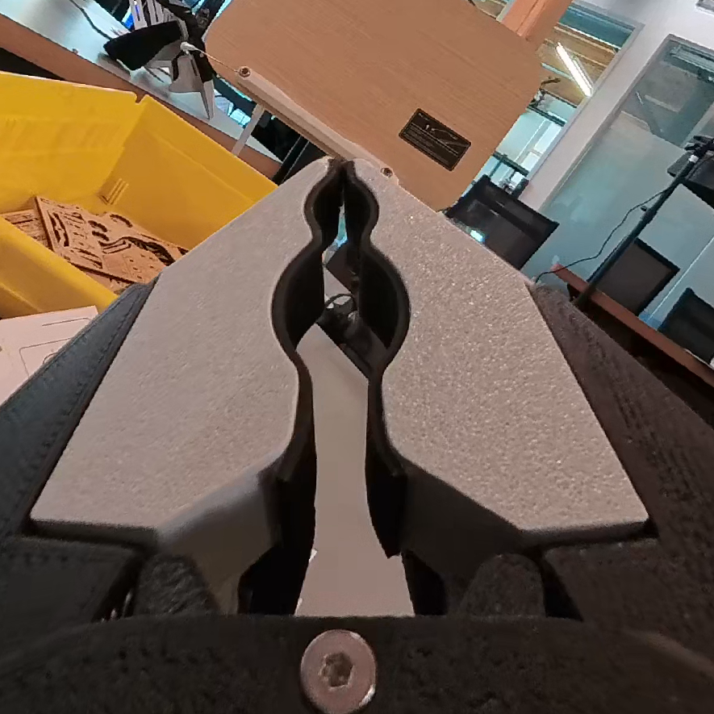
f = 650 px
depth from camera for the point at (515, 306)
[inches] 3.7
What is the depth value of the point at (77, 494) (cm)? 7.1
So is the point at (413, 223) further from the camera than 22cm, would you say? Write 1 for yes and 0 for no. 0
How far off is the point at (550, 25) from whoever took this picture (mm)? 2917
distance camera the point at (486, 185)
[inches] 111.7
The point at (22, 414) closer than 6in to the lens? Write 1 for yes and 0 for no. 1
